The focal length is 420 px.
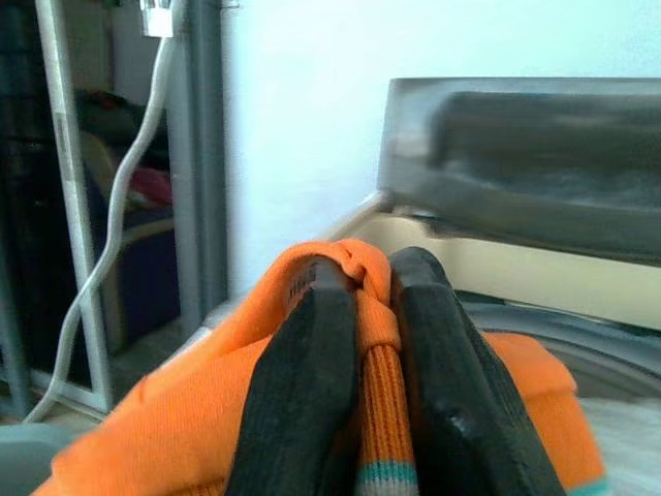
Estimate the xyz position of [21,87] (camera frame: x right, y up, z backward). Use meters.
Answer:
(-0.706, 0.351, -0.947)

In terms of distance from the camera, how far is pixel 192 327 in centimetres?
80.5

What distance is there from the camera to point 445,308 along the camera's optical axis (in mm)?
69

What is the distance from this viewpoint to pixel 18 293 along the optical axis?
1057 millimetres

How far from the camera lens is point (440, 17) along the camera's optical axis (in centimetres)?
54.3

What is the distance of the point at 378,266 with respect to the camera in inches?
3.38

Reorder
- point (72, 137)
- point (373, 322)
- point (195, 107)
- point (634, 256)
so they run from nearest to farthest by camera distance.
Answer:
point (373, 322)
point (634, 256)
point (195, 107)
point (72, 137)

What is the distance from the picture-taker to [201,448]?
0.08 metres

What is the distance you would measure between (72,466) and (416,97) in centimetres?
42.1

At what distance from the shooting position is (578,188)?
38.0 cm

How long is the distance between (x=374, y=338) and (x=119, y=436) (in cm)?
5.9

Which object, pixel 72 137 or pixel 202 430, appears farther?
pixel 72 137

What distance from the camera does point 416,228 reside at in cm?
42.7

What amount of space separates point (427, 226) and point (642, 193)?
185 millimetres

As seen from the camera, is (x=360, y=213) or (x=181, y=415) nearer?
(x=181, y=415)

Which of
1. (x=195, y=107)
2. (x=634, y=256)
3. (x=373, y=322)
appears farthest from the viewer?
(x=195, y=107)

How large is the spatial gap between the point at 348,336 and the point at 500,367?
2.3 cm

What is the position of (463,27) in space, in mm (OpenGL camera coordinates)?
(167, 274, -534)

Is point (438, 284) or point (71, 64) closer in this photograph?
point (438, 284)

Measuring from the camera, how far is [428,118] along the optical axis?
1.401ft

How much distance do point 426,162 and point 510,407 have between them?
0.40 meters

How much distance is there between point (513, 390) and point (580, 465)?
37mm

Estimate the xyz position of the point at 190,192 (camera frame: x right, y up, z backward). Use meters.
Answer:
(-0.244, 0.085, -0.720)
